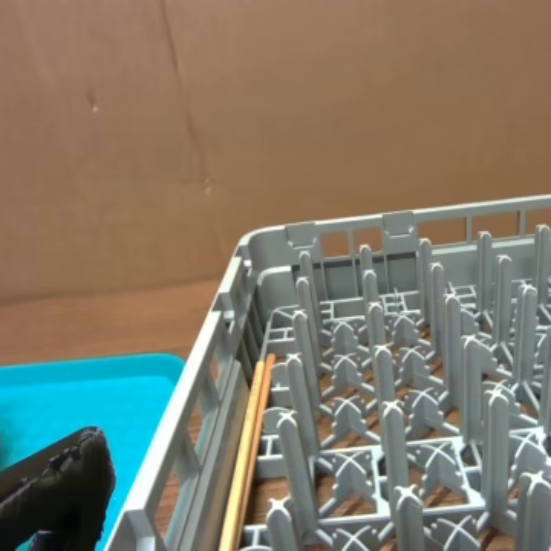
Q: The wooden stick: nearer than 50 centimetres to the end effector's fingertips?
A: yes
